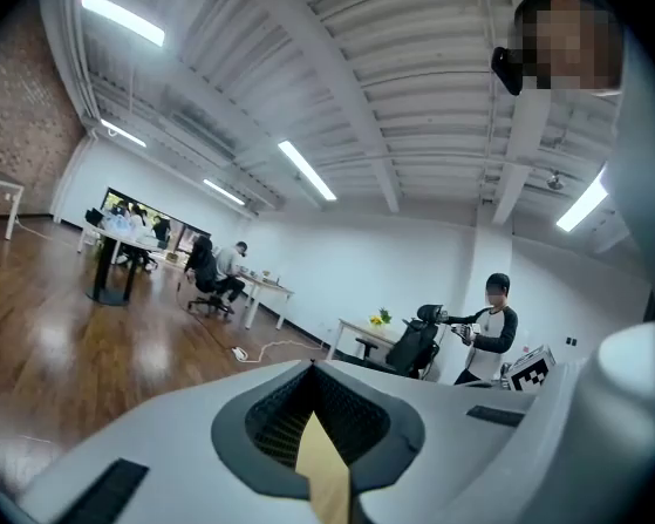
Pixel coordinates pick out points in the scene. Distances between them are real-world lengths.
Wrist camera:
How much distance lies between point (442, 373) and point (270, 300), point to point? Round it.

3.6 m

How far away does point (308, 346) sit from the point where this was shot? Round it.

2.8 m

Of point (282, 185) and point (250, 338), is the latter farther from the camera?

no

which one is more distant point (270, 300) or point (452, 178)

point (270, 300)

